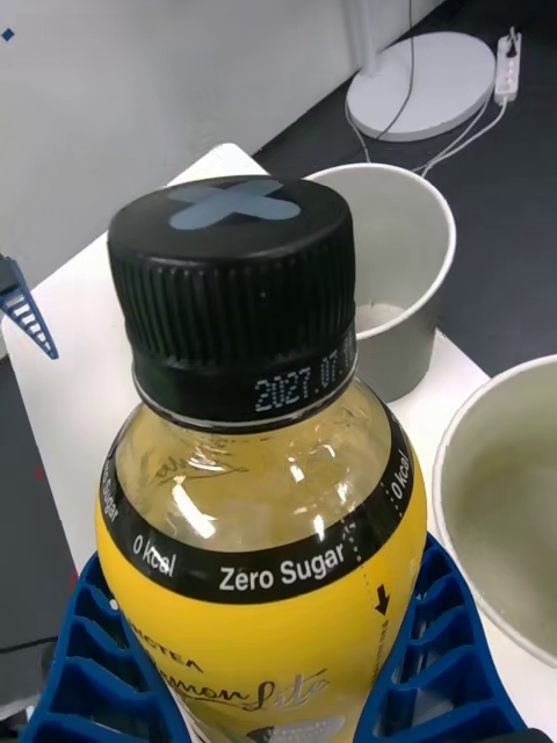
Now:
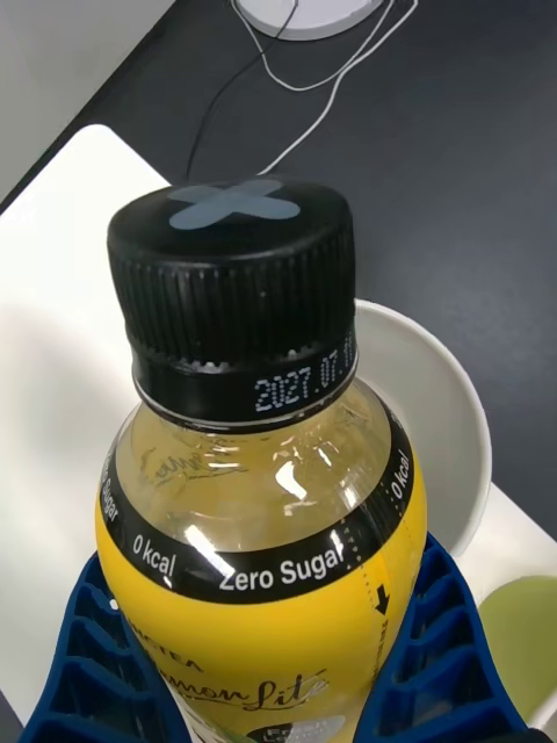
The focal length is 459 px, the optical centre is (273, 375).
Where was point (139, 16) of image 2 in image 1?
[272, 123]
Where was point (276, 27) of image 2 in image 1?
[379, 131]
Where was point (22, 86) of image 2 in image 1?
[175, 162]
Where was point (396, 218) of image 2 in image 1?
[467, 276]
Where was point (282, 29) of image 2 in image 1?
[383, 132]
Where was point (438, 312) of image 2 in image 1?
[499, 357]
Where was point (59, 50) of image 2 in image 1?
[208, 140]
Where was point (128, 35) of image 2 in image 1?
[261, 135]
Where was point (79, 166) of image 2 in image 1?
[210, 169]
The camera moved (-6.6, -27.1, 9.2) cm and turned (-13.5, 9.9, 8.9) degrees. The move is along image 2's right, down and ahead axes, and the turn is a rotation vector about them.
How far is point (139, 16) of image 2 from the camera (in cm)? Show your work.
In image 1: (272, 123)
Lens distortion: too large to triangulate
Estimated depth ≈ 157.8 cm
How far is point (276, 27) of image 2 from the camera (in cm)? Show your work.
In image 1: (379, 131)
Lens distortion: too large to triangulate
Estimated depth ≈ 145.7 cm
